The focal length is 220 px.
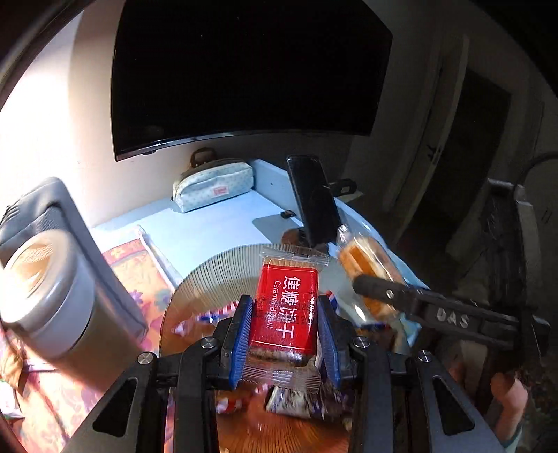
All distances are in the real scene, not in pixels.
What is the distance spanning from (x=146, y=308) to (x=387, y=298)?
285 millimetres

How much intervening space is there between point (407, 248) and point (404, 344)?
1711 millimetres

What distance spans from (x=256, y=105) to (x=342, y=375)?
0.48 meters

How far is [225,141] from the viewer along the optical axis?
490mm

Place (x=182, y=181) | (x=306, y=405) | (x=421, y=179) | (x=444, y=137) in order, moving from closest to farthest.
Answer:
1. (x=306, y=405)
2. (x=182, y=181)
3. (x=444, y=137)
4. (x=421, y=179)

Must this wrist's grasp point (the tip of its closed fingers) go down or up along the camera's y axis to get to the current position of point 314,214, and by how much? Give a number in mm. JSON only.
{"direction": "up", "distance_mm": 84}

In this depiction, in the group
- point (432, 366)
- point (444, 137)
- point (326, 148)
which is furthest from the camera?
point (444, 137)

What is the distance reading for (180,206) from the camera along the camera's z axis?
42.7cm

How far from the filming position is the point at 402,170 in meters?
1.57

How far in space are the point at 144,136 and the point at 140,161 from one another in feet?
0.41

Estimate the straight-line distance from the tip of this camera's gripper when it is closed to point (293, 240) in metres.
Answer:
0.27

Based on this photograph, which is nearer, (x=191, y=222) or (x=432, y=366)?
(x=432, y=366)

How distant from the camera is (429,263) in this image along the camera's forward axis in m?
1.52

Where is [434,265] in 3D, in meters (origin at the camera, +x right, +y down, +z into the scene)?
(1.352, 0.178, 1.512)

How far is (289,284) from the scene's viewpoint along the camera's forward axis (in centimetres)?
12.1

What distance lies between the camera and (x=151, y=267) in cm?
29.6

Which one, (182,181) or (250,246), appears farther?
(182,181)

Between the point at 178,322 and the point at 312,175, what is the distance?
306 mm

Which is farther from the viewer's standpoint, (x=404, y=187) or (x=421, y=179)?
(x=404, y=187)

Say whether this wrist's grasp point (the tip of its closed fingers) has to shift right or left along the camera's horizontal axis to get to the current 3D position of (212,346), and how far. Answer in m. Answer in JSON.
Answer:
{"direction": "left", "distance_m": 0.026}

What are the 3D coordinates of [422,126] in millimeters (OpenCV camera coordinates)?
(1193, -994, 1298)

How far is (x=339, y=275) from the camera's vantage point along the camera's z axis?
287mm

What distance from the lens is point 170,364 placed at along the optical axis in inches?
2.55

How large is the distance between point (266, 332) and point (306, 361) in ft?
0.08

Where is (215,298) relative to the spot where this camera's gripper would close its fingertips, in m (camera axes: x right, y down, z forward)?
(-0.074, 0.027, 0.107)

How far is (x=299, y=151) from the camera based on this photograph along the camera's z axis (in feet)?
2.32

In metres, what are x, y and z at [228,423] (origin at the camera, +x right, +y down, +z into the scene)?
(-0.052, 0.179, 0.156)
